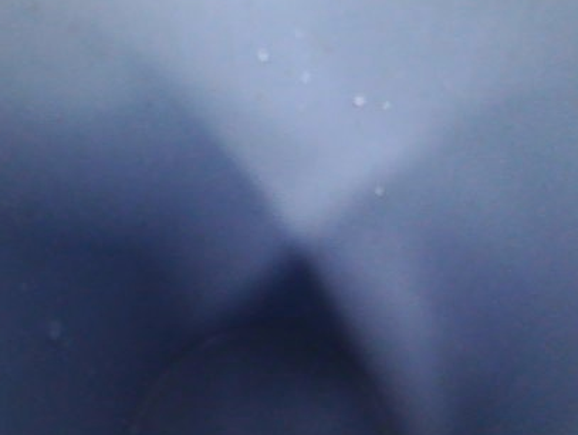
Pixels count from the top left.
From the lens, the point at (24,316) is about 11 cm away.
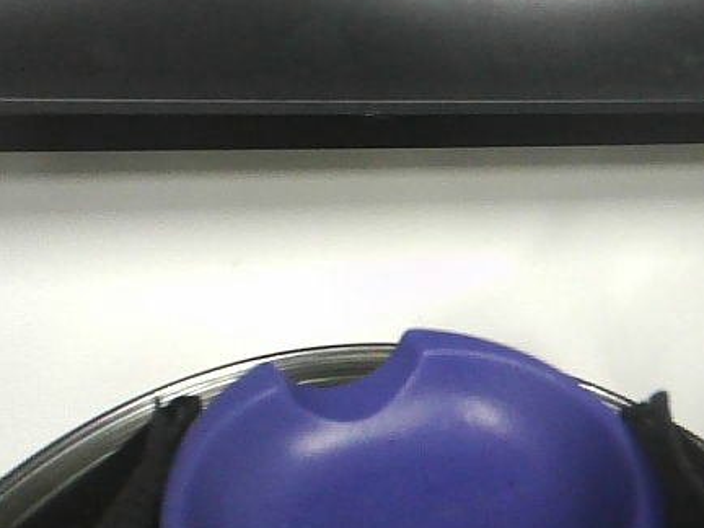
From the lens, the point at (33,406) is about 44 cm away.
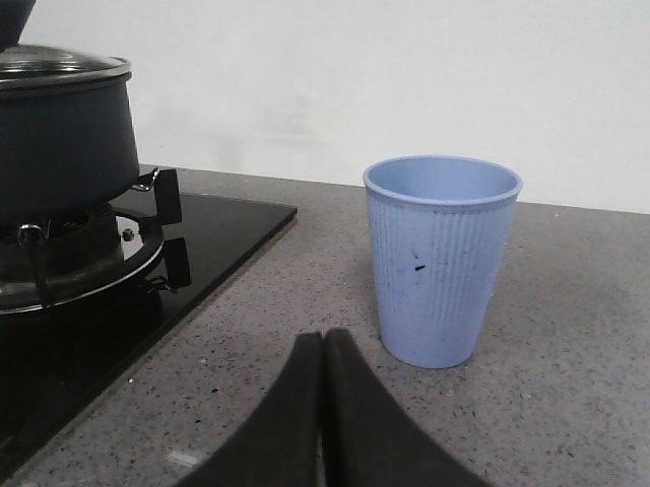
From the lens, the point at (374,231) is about 26 cm away.
